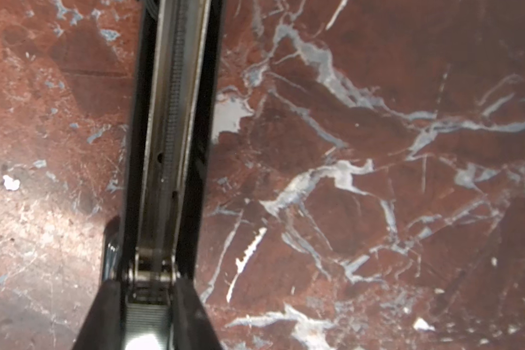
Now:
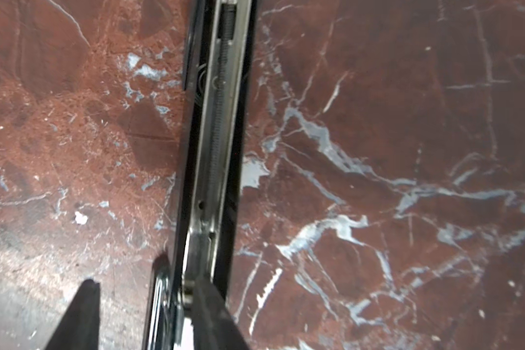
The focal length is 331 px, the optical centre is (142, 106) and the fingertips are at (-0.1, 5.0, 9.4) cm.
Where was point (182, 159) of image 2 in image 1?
[134, 97]
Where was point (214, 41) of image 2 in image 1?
out of view
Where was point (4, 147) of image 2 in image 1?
out of view
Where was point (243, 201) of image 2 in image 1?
[218, 150]
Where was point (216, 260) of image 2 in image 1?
[180, 226]
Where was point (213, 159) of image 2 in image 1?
[175, 94]
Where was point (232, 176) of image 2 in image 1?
[202, 117]
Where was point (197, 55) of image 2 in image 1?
out of view
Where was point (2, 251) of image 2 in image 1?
out of view
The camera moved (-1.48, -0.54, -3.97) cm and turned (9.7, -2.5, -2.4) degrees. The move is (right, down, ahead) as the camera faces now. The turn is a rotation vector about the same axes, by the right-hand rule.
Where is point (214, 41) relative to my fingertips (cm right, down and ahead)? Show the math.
In image 1: out of view, so can't triangulate
Depth ≈ 14.3 cm
Right of the camera ≈ 3.1 cm
Down from the camera ≈ -2.6 cm
From the fingertips = (right, down, depth) - fingertips = (3.1, -2.6, 14.3) - (-0.1, 5.0, 9.4) = (3.2, -7.6, 4.9) cm
If I closed now, would that point be between the fingertips? no
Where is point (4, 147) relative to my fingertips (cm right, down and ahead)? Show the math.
In image 1: out of view, so can't triangulate
Depth ≈ 15.6 cm
Right of the camera = (x - centre x) * depth / focal length = (4 - 142) * 15.6 / 331 = -6.5 cm
Down from the camera = (y - centre y) * depth / focal length = (147 - 106) * 15.6 / 331 = 1.9 cm
From the fingertips = (right, down, depth) - fingertips = (-6.5, 1.9, 15.6) - (-0.1, 5.0, 9.4) = (-6.4, -3.1, 6.2) cm
If I closed now, would that point be between the fingertips? no
